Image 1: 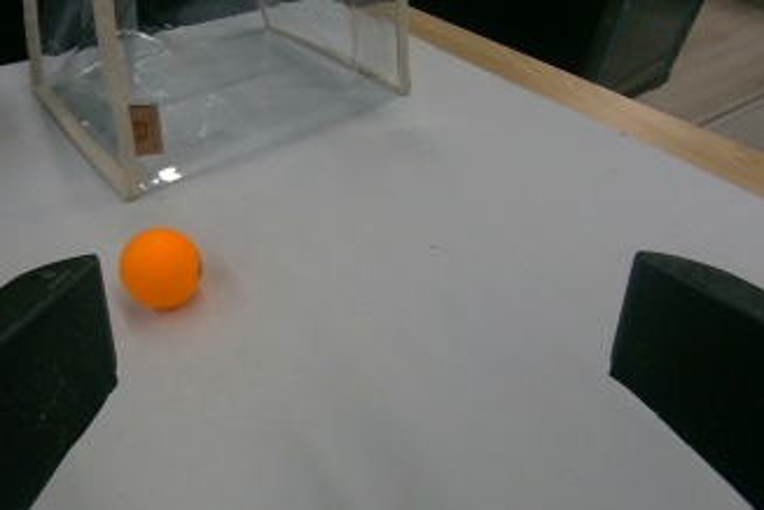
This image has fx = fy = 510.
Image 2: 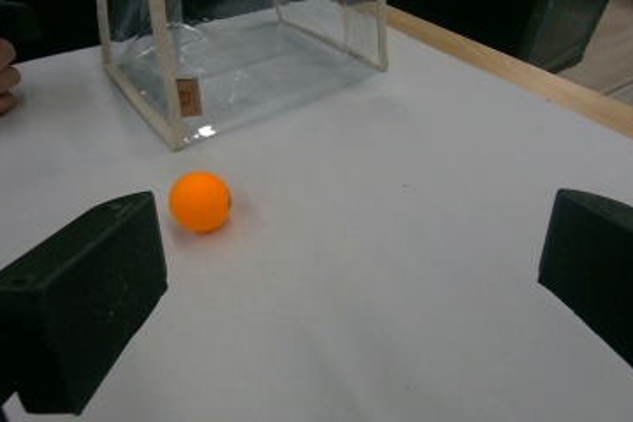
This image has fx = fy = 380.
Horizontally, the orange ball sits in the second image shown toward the left.
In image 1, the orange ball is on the left.
